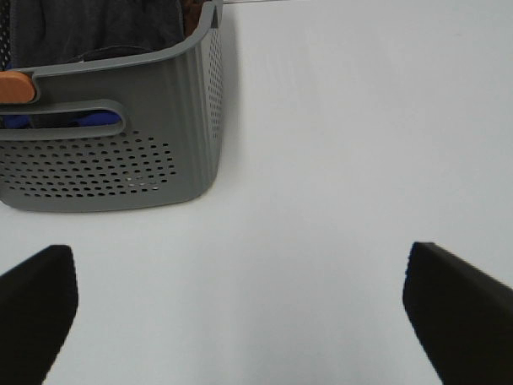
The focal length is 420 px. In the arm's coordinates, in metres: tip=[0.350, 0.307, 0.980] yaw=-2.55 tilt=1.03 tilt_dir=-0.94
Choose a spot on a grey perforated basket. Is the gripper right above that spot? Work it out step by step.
Grey perforated basket: pixel (142, 158)
Where the gripper would land: below the picture
Error right in the picture ≈ -0.096 m
Error up in the picture ≈ 0.184 m
Picture right, in the arm's axes = (cos(yaw), sin(yaw)) = (cos(-2.55), sin(-2.55)) = (-0.830, -0.558)
Picture up, in the arm's axes = (-sin(yaw), cos(yaw)) = (0.558, -0.830)
Move = error right · picture right + error up · picture up = -0.096 · (-0.830, -0.558) + 0.184 · (0.558, -0.830) = (0.182, -0.099) m
Goal = tip + move = (0.350, 0.307) + (0.182, -0.099) = (0.532, 0.208) m
Distance to move = √(0.182² + (-0.099)²) = 0.207 m
Lined up (within 0.02 m)? 0.207 ≥ 0.02, so no
